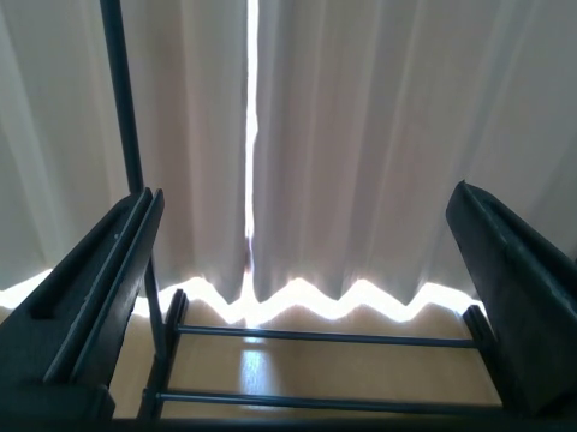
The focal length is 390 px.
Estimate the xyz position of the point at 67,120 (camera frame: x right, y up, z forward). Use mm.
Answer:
(-408, 177, 708)

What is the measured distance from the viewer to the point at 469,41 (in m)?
0.644

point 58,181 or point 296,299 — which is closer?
point 58,181

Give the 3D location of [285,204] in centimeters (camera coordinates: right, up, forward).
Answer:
(-0.6, 2.5, 84.0)

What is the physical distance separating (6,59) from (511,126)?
901 millimetres

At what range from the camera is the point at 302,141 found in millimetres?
770

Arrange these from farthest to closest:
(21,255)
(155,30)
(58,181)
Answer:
(21,255)
(58,181)
(155,30)

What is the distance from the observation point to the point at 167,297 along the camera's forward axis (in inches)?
38.26

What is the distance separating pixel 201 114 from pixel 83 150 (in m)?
0.249

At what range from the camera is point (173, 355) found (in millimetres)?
858

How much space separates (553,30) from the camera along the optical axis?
0.659m

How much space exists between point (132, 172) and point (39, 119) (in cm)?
28.6

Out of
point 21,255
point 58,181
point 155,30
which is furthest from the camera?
point 21,255

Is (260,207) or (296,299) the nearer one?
(260,207)

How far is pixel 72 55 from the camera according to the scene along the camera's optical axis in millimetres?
649

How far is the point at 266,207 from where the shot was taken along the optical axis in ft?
2.665

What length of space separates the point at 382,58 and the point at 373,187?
268 millimetres

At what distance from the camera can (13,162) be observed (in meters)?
0.789

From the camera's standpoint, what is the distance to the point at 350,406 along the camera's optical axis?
79.4 centimetres

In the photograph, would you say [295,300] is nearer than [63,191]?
No

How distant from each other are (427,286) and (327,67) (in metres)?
0.612

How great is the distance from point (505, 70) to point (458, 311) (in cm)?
60.1

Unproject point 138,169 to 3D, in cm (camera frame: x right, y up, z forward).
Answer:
(-21.4, 6.6, 55.4)
